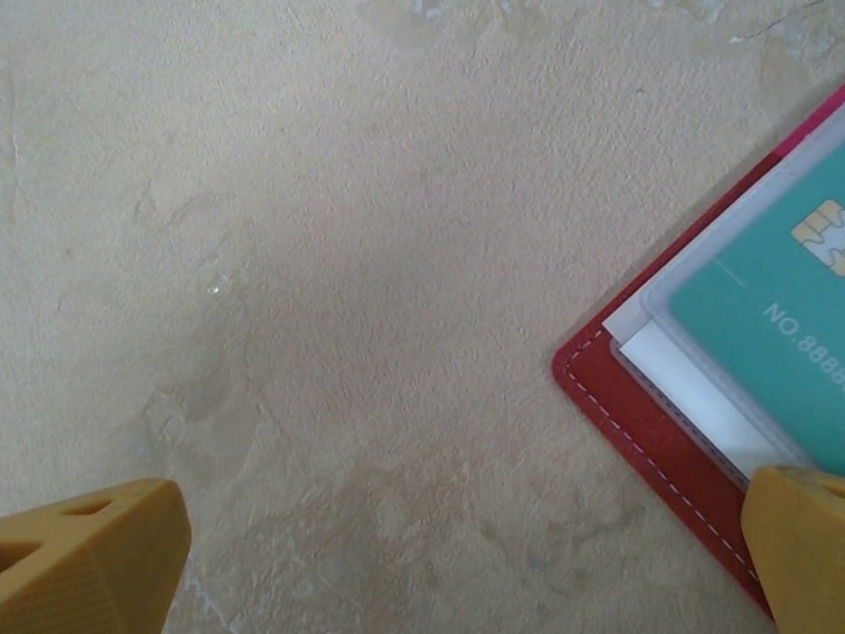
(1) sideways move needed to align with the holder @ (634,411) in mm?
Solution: right: 33
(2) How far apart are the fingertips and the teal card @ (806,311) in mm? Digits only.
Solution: 66
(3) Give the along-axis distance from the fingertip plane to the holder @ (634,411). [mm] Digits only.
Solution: 15
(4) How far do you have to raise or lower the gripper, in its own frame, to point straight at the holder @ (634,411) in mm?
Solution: up: 6
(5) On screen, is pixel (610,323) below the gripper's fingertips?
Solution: no
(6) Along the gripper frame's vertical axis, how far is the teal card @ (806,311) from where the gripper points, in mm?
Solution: up: 28
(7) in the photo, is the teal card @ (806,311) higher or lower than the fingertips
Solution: higher
